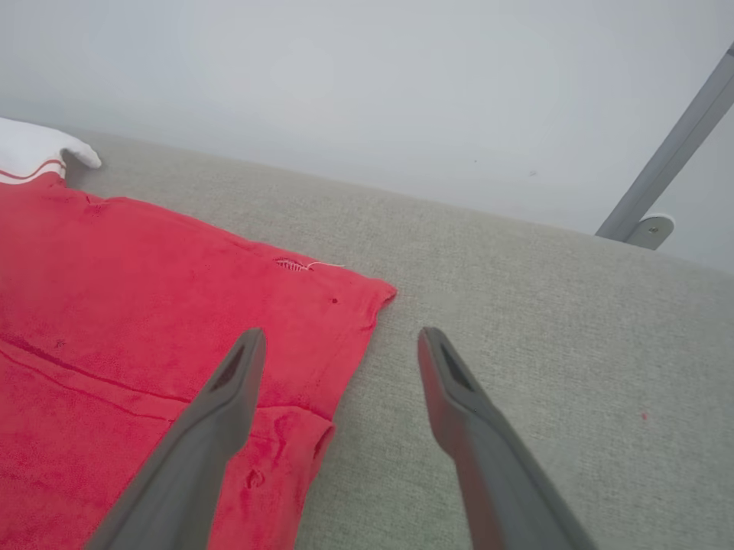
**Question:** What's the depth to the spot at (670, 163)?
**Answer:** 45.6 centimeters

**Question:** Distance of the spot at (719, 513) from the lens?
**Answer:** 20.1 centimeters

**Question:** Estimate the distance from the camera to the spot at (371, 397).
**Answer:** 21.8 centimeters

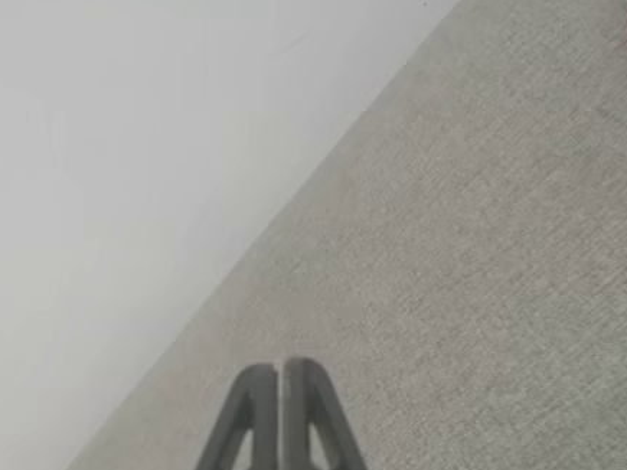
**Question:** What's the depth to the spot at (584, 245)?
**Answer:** 21.8 centimeters

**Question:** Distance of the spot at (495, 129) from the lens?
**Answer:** 29.3 centimeters

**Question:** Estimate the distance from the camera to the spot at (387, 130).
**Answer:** 38.2 centimeters

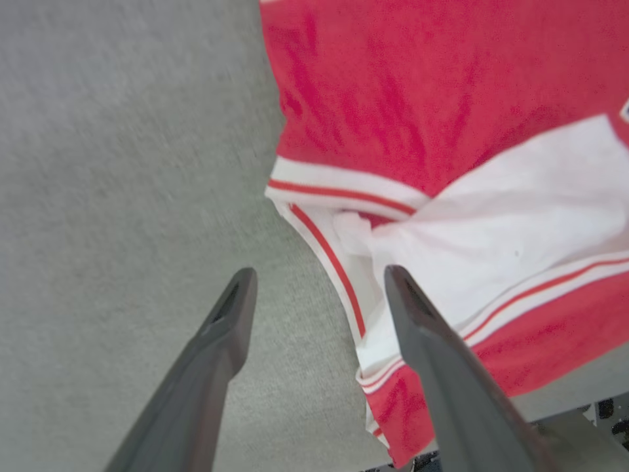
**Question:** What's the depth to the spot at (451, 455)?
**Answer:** 6.1 centimeters

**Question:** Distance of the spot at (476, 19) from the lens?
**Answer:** 12.8 centimeters

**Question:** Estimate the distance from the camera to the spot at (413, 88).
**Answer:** 13.1 centimeters

